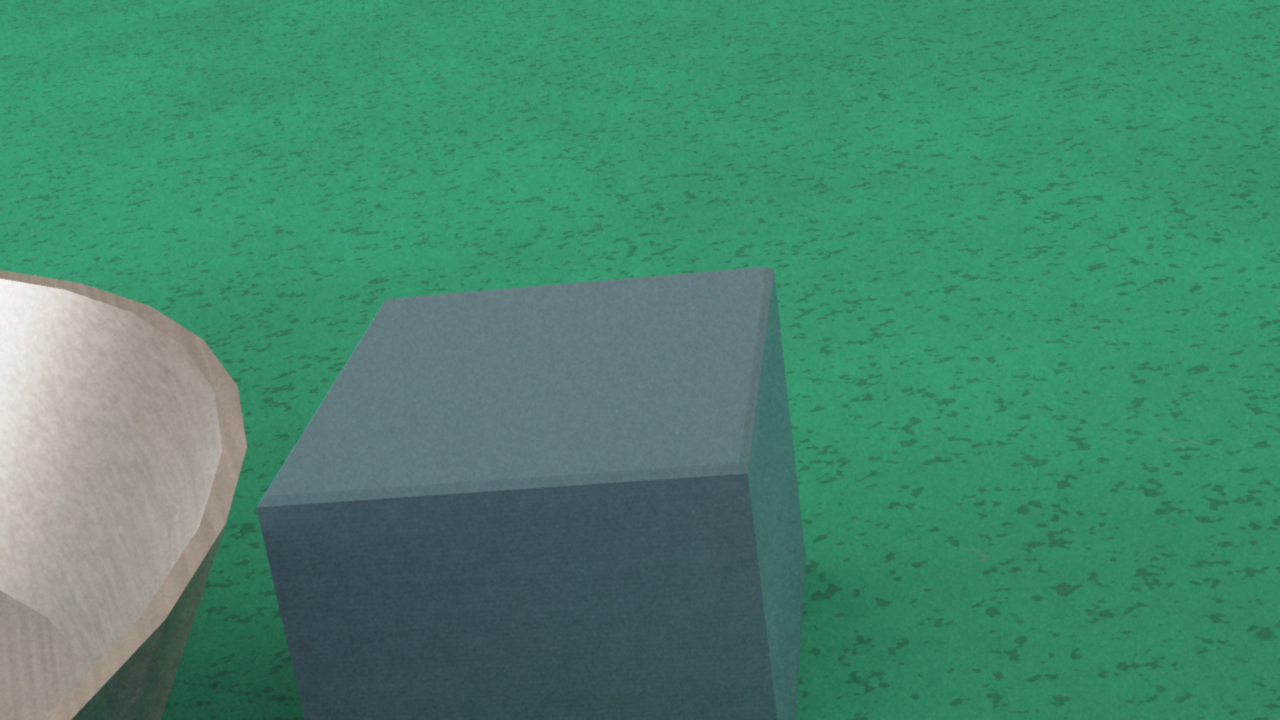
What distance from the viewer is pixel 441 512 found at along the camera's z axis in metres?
0.219

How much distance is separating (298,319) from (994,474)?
0.553 ft

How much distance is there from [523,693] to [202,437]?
6.0 centimetres

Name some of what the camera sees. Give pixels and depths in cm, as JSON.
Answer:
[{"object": "block", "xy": [549, 509], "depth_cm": 21.7}]

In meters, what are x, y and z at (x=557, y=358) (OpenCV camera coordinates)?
(-0.010, 0.000, 0.248)

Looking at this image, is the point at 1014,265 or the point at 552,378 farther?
the point at 1014,265

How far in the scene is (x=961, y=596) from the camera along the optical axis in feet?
0.899

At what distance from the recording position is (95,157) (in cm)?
56.3

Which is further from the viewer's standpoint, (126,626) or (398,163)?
(398,163)

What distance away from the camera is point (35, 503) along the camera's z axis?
0.990ft

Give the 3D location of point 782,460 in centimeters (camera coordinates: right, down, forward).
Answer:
(1.9, 1.3, 26.0)

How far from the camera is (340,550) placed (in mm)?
222

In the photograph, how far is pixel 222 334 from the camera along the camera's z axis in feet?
1.352

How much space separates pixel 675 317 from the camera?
0.256 m

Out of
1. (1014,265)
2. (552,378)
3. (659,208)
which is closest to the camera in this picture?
(552,378)

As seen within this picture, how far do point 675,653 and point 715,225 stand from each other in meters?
0.222

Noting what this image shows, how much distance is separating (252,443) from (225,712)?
0.093 meters

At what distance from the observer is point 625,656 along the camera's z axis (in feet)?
0.734
